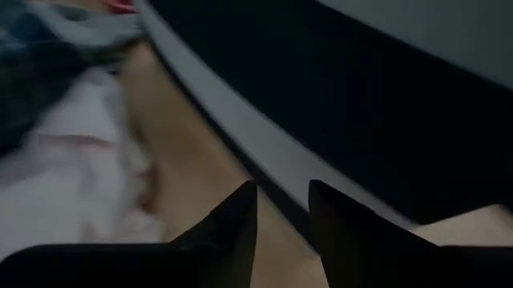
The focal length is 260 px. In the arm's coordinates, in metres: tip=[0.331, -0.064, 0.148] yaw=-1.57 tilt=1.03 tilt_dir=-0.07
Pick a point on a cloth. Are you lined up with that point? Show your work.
Cloth: pixel (74, 186)
Going straight down, the gripper lands at: (251, 271)
Error right in the image ≈ -0.141 m
Error up in the image ≈ 0.042 m
Image right, in the arm's axes = (cos(yaw), sin(yaw)) = (cos(-1.57), sin(-1.57)) = (0.001, -1.000)
Image up, in the arm's axes = (-sin(yaw), cos(yaw)) = (1.000, 0.001)
Move = error right × image right + error up × image up = -0.141 × (0.001, -1.000) + 0.042 × (1.000, 0.001) = (0.042, 0.141) m
New position = tip + move = (0.331, -0.064) + (0.042, 0.141) = (0.373, 0.077) m
Distance to move = √(0.042² + 0.141²) = 0.147 m
Lined up (within 0.02 m)? 0.147 ≥ 0.02, so no
